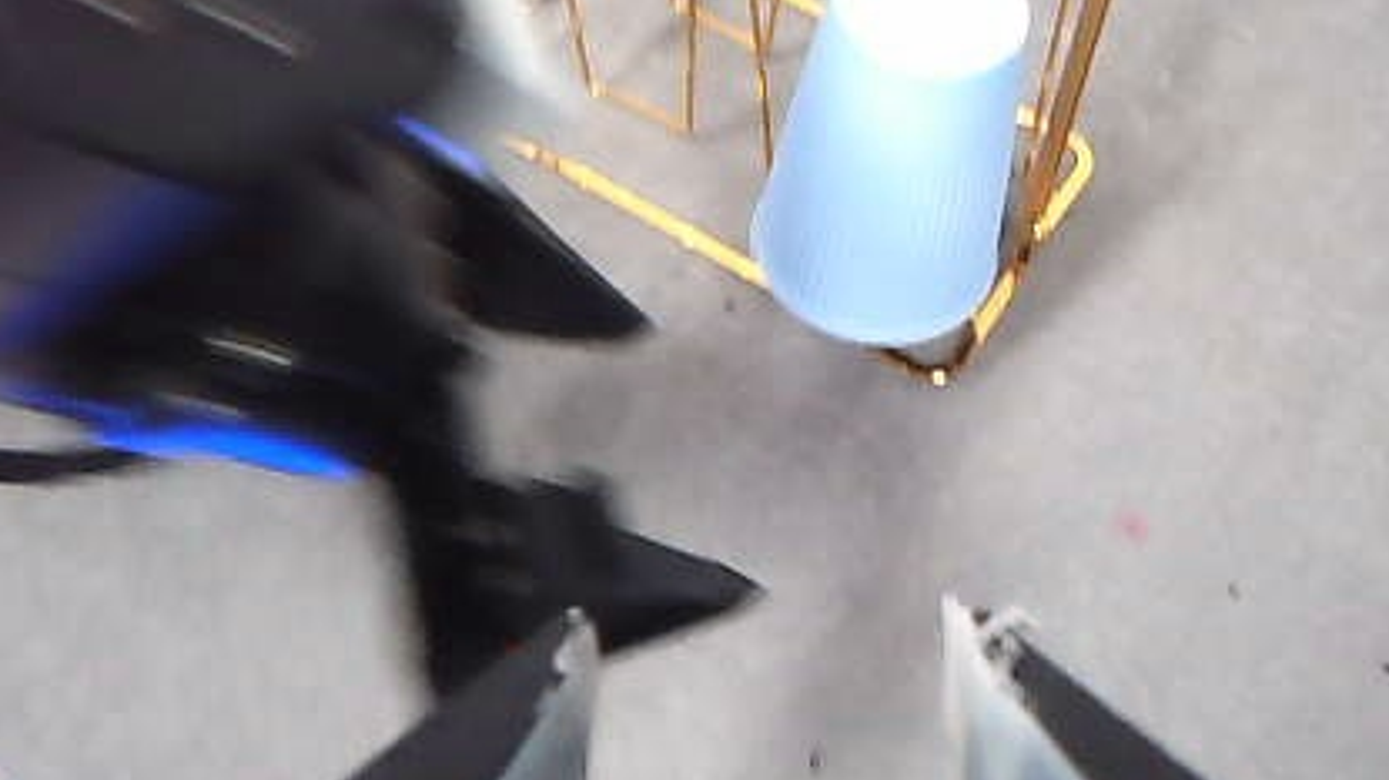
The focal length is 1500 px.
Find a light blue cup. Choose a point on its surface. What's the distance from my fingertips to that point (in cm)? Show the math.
Where the fingertips would meet: pixel (798, 651), depth ≈ 13.4 cm
Light blue cup: pixel (881, 212), depth ≈ 43.8 cm
Ahead = object depth - fingertip depth = 43.8 - 13.4 = 30.4 cm
Right of the fingertips ≈ 2.4 cm
Down from the fingertips ≈ -6.9 cm
Distance = √(ahead² + right² + down²) = √(30.4² + 2.4² + (-6.9)²) = 31.3 cm
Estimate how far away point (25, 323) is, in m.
0.219
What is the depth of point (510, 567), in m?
0.284
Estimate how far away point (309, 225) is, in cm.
23.5
